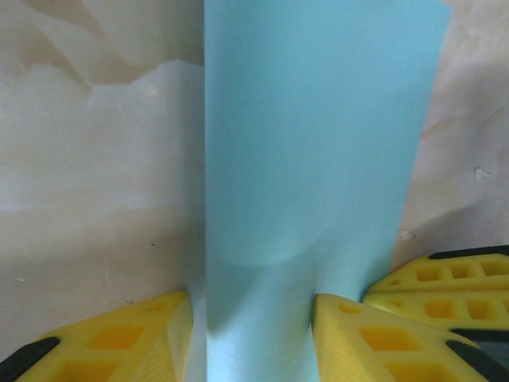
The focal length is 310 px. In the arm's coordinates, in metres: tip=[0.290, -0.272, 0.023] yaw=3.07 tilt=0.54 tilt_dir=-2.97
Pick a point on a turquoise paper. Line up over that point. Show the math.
Turquoise paper: pixel (319, 85)
Spot straight below the gripper: (251, 307)
Error right in the picture ≈ 0.022 m
Error up in the picture ≈ 0.063 m
Picture right, in the arm's axes = (cos(yaw), sin(yaw)) = (cos(3.07), sin(3.07)) = (-0.997, 0.072)
Picture up, in the arm's axes = (-sin(yaw), cos(yaw)) = (-0.072, -0.997)
Move = error right × picture right + error up × picture up = 0.022 × (-0.997, 0.072) + 0.063 × (-0.072, -0.997) = (-0.026, -0.061) m
New position = tip + move = (0.290, -0.272) + (-0.026, -0.061) = (0.264, -0.333) m
Distance to move = √((-0.026)² + (-0.061)²) = 0.066 m
Lined up before the move (within 0.02 m)? 0.066 ≥ 0.02, so no
